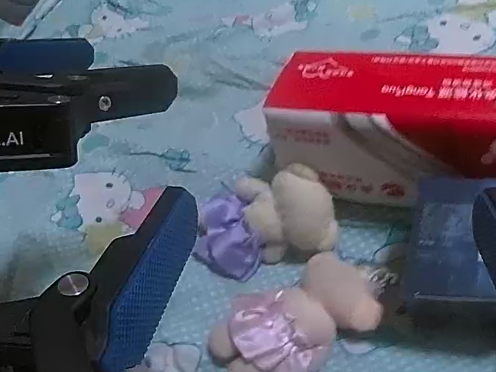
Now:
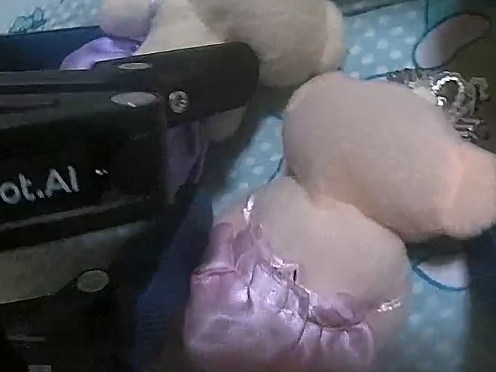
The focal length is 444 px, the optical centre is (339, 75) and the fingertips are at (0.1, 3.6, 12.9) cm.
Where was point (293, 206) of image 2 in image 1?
[299, 297]
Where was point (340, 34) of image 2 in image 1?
[335, 236]
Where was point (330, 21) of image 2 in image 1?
[330, 230]
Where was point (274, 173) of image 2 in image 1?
[294, 284]
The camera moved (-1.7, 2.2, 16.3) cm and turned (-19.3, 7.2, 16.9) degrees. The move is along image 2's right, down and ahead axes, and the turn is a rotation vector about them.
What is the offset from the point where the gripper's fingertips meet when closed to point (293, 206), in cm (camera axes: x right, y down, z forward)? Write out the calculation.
Same point in image 1: (299, 297)
Lens distortion: too large to triangulate
Depth ≈ 9.5 cm
Right of the camera = (x - centre x) × depth / focal length = (293 - 339) × 9.5 / 444 = -1.0 cm
Down from the camera = (y - centre y) × depth / focal length = (206 - 75) × 9.5 / 444 = 2.8 cm
From the fingertips = (right, down, depth) - fingertips = (-1.0, 2.8, 9.5) - (0.1, 3.6, 12.9) = (-1.1, -0.8, -3.4) cm
Between the fingers? maybe
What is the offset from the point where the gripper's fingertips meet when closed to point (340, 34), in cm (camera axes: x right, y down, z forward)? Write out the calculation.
Same point in image 1: (335, 236)
Lens distortion: too large to triangulate
Depth ≈ 13.8 cm
Right of the camera = (x - centre x) × depth / focal length = (340 - 339) × 13.8 / 444 = 0.0 cm
Down from the camera = (y - centre y) × depth / focal length = (34 - 75) × 13.8 / 444 = -1.3 cm
From the fingertips = (right, down, depth) - fingertips = (0.0, -1.3, 13.8) - (0.1, 3.6, 12.9) = (-0.1, -4.9, 0.9) cm
Between the fingers? no
